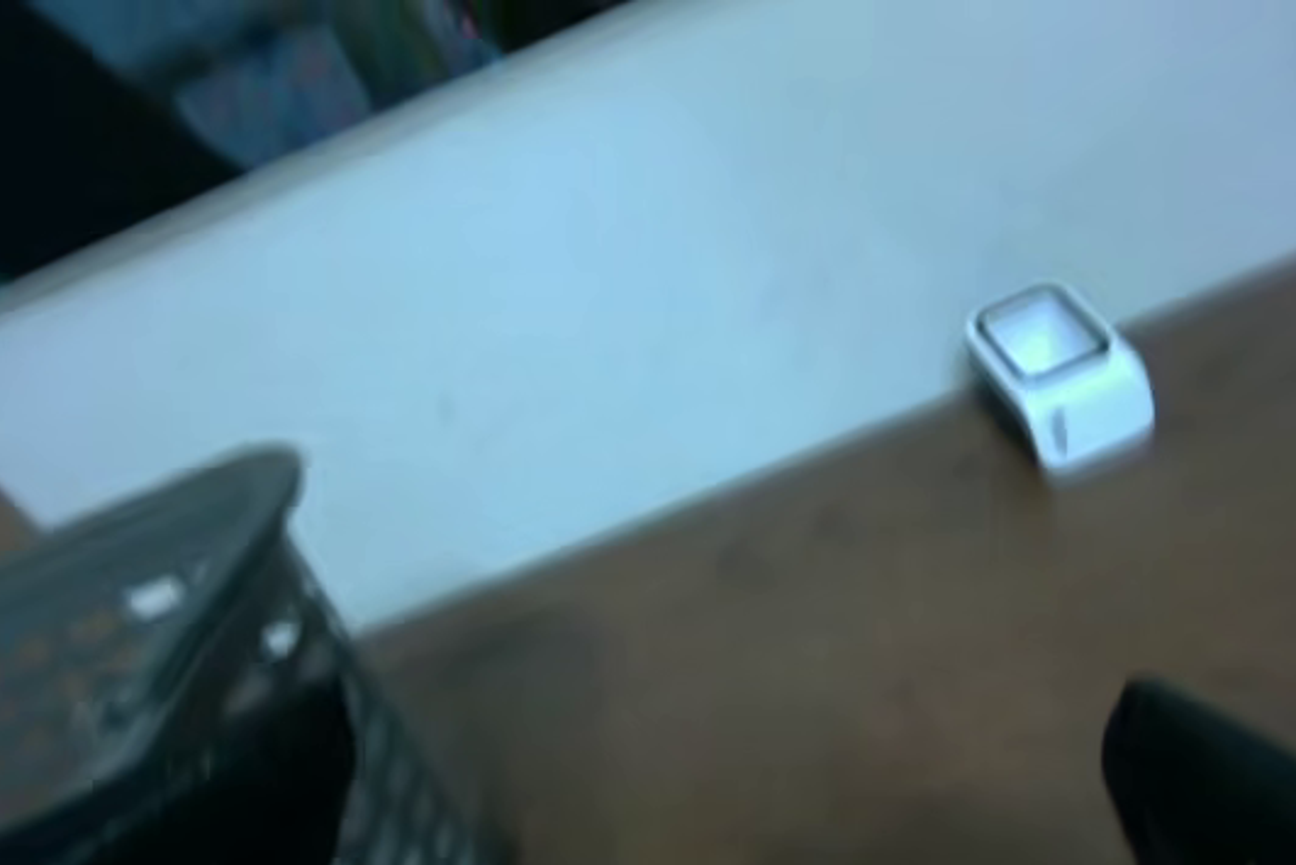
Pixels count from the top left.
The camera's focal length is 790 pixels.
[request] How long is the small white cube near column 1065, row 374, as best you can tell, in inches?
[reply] 5.3 in
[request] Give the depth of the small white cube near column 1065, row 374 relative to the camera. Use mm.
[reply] 540 mm
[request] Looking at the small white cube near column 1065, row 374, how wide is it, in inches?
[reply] 3.6 in
